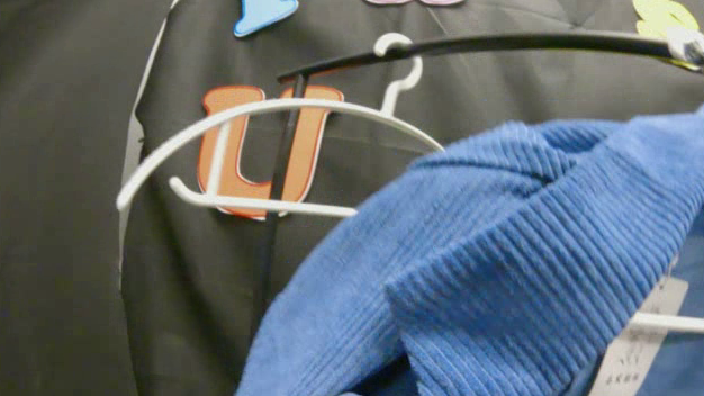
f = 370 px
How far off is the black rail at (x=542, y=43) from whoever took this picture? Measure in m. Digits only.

0.184

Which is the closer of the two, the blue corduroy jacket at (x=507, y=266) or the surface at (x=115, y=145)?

blue corduroy jacket at (x=507, y=266)

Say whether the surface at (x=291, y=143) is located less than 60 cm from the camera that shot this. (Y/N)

Y.

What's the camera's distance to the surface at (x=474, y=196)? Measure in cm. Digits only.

10.2

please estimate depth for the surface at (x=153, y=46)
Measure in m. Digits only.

0.653

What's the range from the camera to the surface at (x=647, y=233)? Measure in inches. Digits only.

2.9

